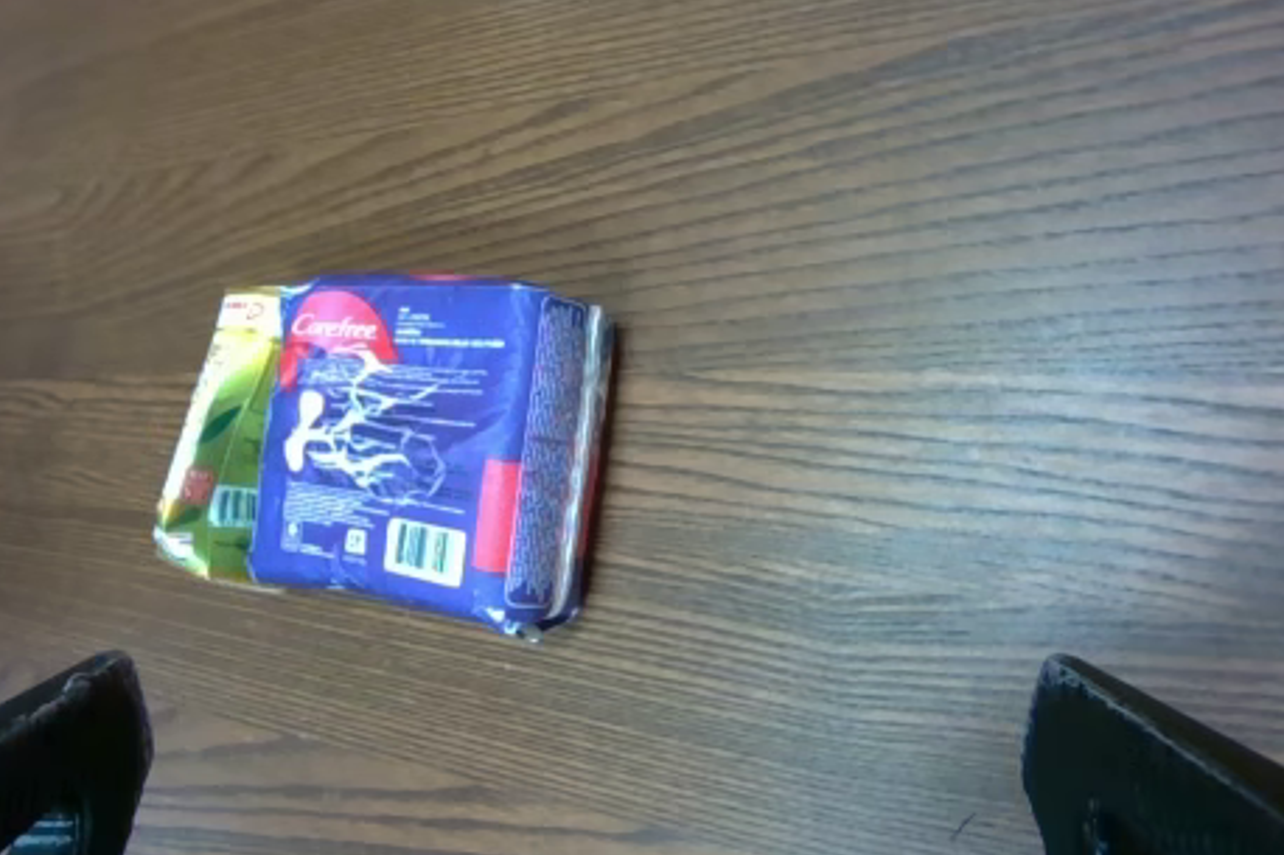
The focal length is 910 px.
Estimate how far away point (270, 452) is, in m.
0.358
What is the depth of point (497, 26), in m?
0.423
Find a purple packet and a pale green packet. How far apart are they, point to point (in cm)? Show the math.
Purple packet: pixel (441, 371), depth ≈ 32.8 cm
Pale green packet: pixel (200, 531), depth ≈ 37.1 cm
Offset across the image ≈ 12.4 cm
Depth offset = 37.1 - 32.8 = 4.3 cm
Distance = √(offset across the image² + depth offset²) = √(12.4² + 4.3²) = 13.1 cm
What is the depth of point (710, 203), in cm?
35.4
